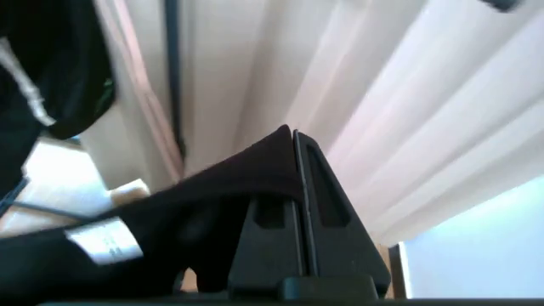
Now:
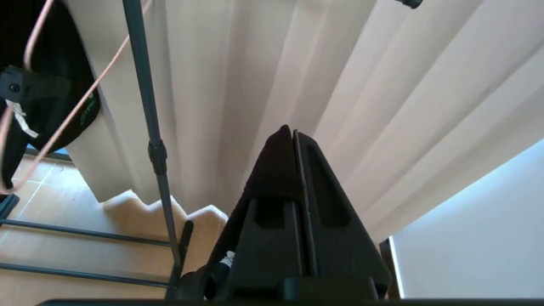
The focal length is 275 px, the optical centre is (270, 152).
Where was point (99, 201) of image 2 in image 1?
[107, 188]
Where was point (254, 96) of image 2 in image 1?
[279, 94]
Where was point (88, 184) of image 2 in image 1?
[99, 172]
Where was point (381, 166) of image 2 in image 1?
[400, 173]
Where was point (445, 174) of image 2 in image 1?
[467, 186]
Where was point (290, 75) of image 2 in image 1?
[320, 75]
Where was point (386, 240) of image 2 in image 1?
[396, 245]
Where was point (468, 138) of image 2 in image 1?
[497, 151]
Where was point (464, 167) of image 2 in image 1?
[489, 180]
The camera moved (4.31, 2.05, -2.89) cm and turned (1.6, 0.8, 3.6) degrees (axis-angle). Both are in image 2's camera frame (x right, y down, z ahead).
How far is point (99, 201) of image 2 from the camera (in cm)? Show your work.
In image 1: (107, 188)
Lens distortion: small
Without the rotation = (107, 188) rotated by (-1.6, -0.8, -3.6) degrees = (104, 207)
Shift in y = 207 - 201 = 6 px, too small to triangulate
Estimated depth ≈ 114.6 cm
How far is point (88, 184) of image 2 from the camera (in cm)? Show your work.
In image 1: (99, 172)
Lens distortion: small
Without the rotation = (99, 172) rotated by (-1.6, -0.8, -3.6) degrees = (95, 191)
Shift in x = 95 - 88 = 7 px, too small to triangulate
Estimated depth ≈ 106.3 cm
